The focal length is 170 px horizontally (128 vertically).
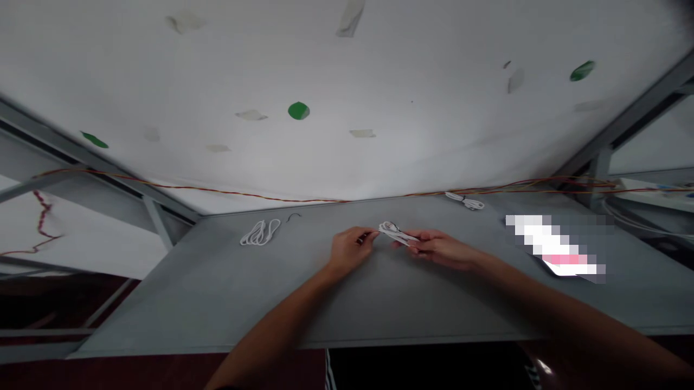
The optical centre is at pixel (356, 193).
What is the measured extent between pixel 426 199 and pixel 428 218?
0.090 m

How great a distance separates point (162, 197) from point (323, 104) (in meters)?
0.581

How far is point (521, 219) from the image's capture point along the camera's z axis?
527mm

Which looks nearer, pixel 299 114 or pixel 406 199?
pixel 299 114

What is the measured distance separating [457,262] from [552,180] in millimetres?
513

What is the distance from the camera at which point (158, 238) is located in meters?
0.534

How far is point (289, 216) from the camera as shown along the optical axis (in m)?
0.536

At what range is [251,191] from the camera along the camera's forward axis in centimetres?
51.7

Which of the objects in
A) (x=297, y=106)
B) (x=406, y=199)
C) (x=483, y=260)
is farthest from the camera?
(x=406, y=199)

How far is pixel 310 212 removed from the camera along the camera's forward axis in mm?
539

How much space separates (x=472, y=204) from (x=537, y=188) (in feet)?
0.737

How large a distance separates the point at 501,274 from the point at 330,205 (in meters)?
0.439

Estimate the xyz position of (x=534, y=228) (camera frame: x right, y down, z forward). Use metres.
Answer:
(0.534, 0.141, 0.522)

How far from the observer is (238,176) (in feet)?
1.639

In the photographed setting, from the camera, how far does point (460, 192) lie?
516 mm

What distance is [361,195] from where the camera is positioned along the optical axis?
54.6 cm

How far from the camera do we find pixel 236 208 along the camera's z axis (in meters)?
0.562

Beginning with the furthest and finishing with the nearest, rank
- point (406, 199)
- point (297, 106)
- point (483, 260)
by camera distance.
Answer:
point (406, 199)
point (297, 106)
point (483, 260)

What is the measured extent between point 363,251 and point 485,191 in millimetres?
423

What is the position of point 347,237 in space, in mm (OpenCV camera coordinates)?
(-17, 112, 329)

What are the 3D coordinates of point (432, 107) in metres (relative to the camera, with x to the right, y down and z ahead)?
(0.167, -0.250, 0.383)
